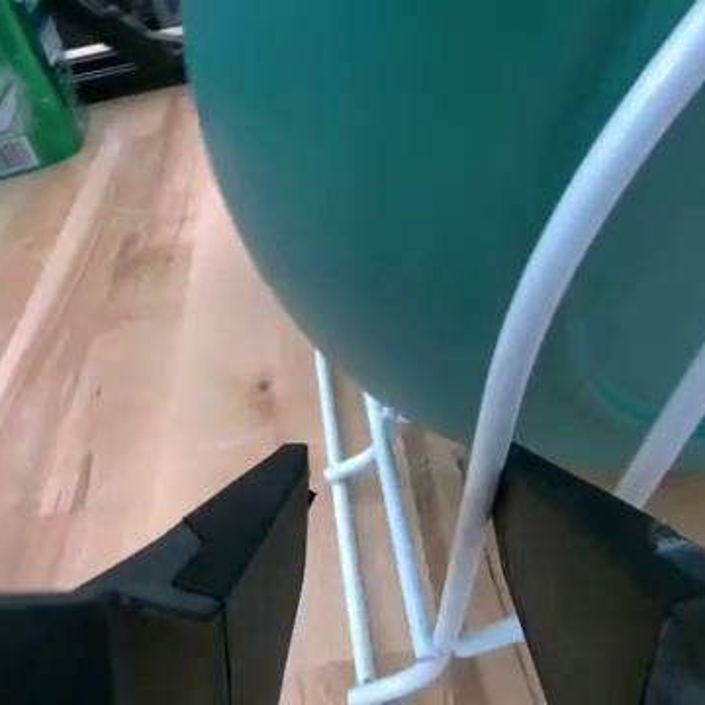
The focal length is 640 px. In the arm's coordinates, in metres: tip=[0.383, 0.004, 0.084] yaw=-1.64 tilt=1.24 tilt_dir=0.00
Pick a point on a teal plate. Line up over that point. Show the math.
Teal plate: at (498, 177)
Where the gripper would land: (445, 667)
Offset right in the image ≈ 0.020 m
Offset up in the image ≈ 0.005 m
Image right, in the arm's axes = (cos(yaw), sin(yaw)) = (cos(-1.64), sin(-1.64)) = (-0.069, -0.998)
Image up, in the arm's axes = (-sin(yaw), cos(yaw)) = (0.998, -0.069)
Move = offset right × image right + offset up × image up = 0.020 × (-0.069, -0.998) + 0.005 × (0.998, -0.069) = (0.004, -0.020) m
New position = tip + move = (0.383, 0.004) + (0.004, -0.020) = (0.387, -0.016) m
Length of the move = √(0.004² + (-0.020)²) = 0.02040 m
Lined up before the move (within 0.02 m)? 0.02040 ≥ 0.02, so no
